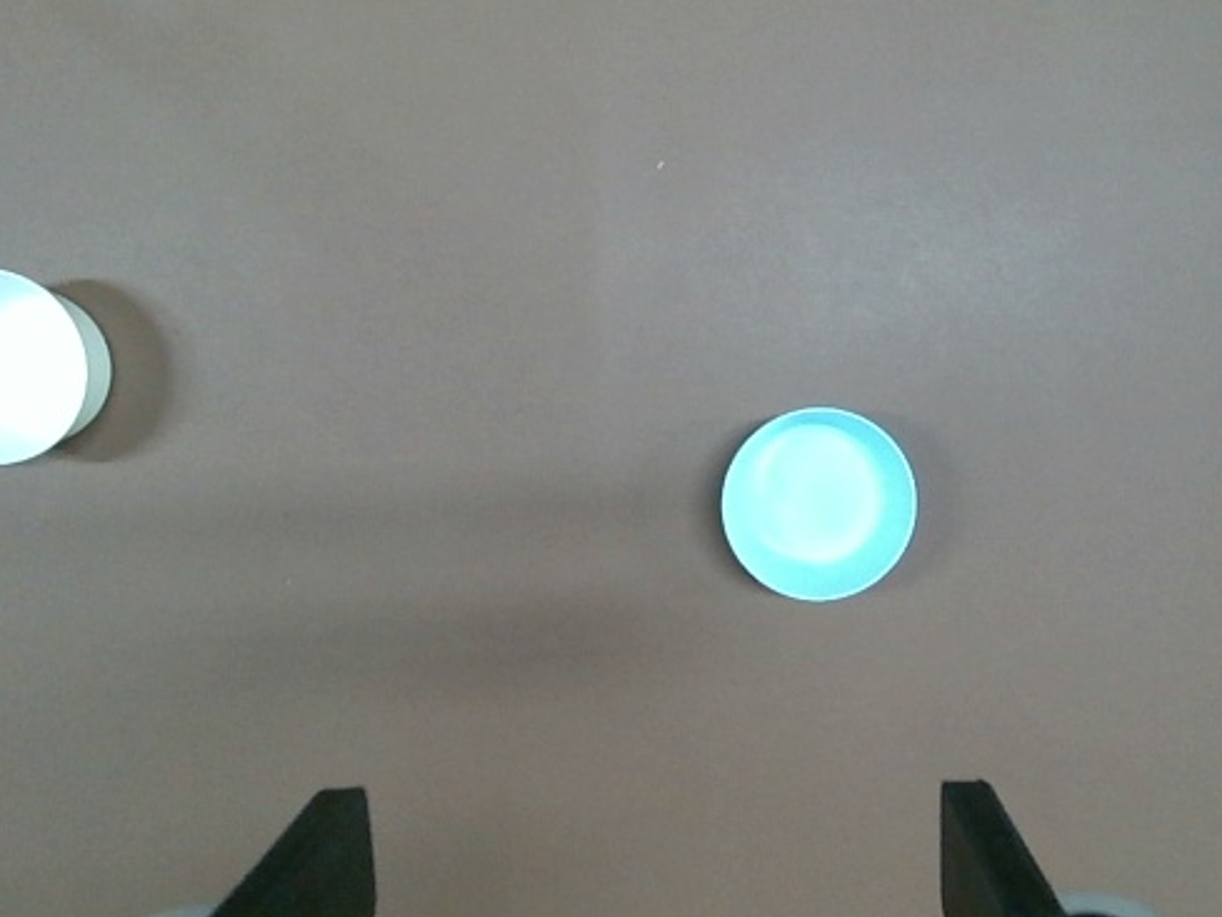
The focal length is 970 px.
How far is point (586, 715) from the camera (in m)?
0.656
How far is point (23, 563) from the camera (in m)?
0.649
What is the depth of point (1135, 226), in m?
0.620
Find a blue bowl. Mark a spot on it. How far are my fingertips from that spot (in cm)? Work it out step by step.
Where the fingertips would meet: at (657, 800), depth ~ 16.4 cm
Blue bowl: at (818, 495), depth ~ 63.5 cm
Ahead = object depth - fingertip depth = 63.5 - 16.4 = 47.1 cm
Right of the fingertips ~ 7.4 cm
Down from the fingertips ~ -2.9 cm
Distance = sqrt(ahead**2 + right**2 + down**2) = sqrt(47.1**2 + 7.4**2 + (-2.9)**2) = 47.8 cm
